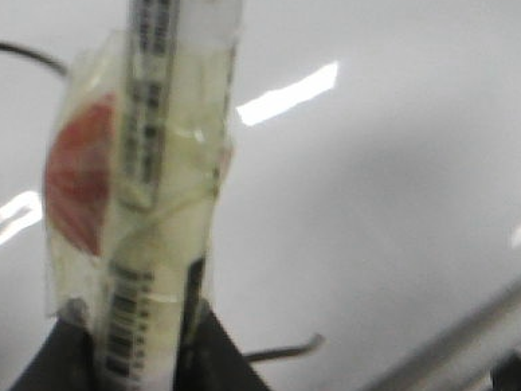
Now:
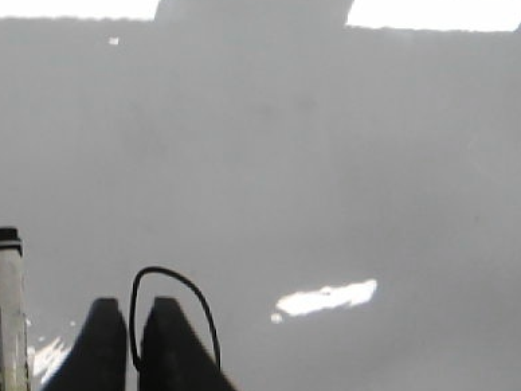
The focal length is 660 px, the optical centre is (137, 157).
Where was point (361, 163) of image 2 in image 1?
out of view
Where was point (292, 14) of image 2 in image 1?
out of view
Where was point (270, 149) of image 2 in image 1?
out of view
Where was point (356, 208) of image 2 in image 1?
out of view
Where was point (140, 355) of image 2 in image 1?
on the gripper
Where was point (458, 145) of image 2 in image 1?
out of view
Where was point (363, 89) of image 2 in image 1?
out of view
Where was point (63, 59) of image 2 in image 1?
out of view
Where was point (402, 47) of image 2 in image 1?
out of view
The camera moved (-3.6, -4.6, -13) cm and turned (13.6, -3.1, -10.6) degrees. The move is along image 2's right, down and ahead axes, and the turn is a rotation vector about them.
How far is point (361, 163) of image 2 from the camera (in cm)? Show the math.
Match in image 1: out of view, so can't triangulate
Estimated depth ~ 38.2 cm
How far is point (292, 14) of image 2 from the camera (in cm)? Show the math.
Match in image 1: out of view, so can't triangulate
Estimated depth ~ 37.8 cm
